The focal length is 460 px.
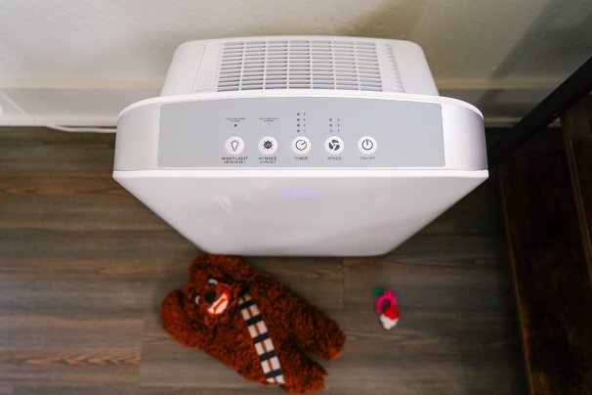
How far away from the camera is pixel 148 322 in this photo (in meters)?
1.03

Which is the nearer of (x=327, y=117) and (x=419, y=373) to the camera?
(x=327, y=117)

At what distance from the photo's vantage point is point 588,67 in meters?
0.66

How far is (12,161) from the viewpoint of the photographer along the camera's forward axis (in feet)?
3.72

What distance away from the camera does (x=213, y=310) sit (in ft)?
3.16

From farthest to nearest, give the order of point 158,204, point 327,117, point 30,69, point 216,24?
point 30,69 > point 216,24 > point 158,204 > point 327,117

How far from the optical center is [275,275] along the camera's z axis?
1052mm

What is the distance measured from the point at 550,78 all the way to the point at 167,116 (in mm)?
844

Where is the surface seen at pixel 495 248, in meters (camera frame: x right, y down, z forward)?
(0.47, 0.12, 1.07)

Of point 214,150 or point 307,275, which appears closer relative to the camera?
point 214,150

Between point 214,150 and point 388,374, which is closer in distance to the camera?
point 214,150

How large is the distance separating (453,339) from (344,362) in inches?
9.8

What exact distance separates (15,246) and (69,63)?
468mm

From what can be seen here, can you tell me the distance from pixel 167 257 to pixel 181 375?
10.3 inches

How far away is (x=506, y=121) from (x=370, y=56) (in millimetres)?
647

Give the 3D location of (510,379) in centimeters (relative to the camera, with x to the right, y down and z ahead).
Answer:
(47, 40, 100)

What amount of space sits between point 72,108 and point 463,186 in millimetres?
912

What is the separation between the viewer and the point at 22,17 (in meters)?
0.77

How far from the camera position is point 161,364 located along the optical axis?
1.00m

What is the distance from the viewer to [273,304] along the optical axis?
38.8 inches

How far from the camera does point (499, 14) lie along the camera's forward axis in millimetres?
770

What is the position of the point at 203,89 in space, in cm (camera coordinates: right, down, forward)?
(-12, -14, 59)

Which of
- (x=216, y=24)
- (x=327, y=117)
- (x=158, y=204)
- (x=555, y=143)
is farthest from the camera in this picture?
(x=555, y=143)
